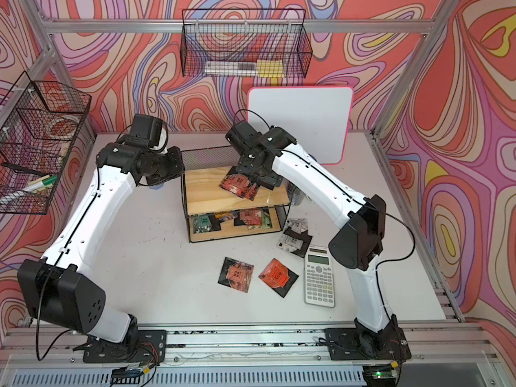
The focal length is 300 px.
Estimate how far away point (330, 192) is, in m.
0.545
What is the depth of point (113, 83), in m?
1.085
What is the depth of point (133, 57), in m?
1.013
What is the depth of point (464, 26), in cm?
81.9
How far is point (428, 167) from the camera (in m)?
0.972
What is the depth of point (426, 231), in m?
0.982
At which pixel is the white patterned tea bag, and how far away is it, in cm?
(295, 238), 92.2 cm
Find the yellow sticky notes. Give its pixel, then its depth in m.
(265, 65), 0.924 m
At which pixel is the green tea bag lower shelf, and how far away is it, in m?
(202, 223), 0.946 m
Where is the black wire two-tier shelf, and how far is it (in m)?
(213, 210), 0.822 m
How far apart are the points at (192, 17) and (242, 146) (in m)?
0.493
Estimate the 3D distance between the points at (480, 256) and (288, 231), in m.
0.486
